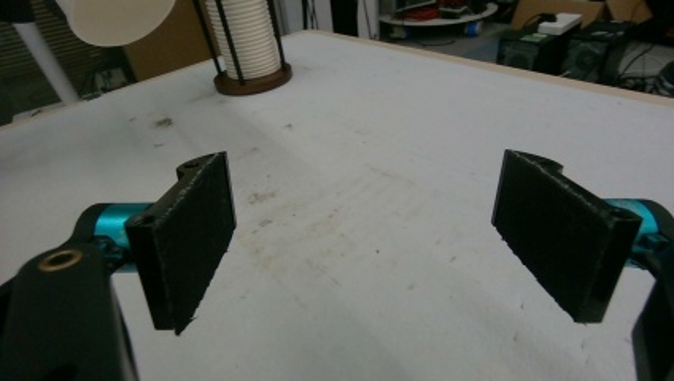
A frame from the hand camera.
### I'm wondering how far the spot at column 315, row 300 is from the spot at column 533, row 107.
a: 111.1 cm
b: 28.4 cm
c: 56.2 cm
b

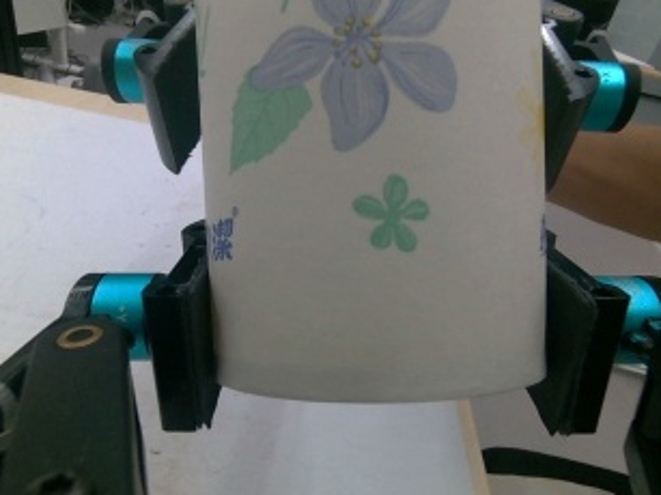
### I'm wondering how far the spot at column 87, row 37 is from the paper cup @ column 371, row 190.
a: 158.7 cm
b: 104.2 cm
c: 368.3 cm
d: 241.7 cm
c

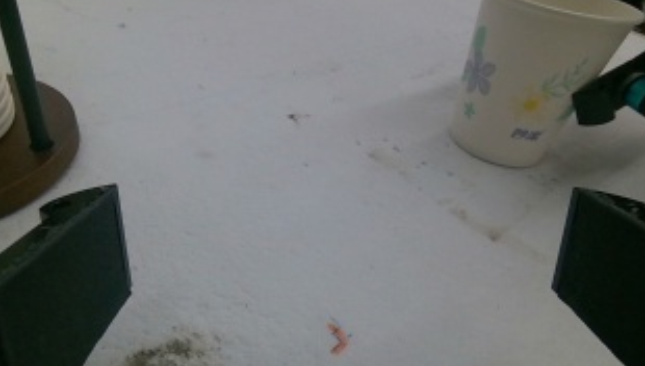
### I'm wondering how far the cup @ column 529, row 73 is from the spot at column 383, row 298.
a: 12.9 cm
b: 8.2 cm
a

